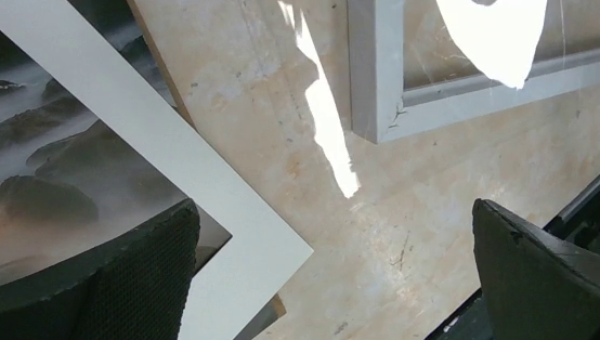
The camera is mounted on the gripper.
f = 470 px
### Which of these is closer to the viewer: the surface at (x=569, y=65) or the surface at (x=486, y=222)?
the surface at (x=486, y=222)

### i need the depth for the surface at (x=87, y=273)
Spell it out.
ninety-one millimetres

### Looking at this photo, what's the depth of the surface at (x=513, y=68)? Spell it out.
three hundred nineteen millimetres

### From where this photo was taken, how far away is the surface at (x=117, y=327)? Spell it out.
ninety-seven millimetres

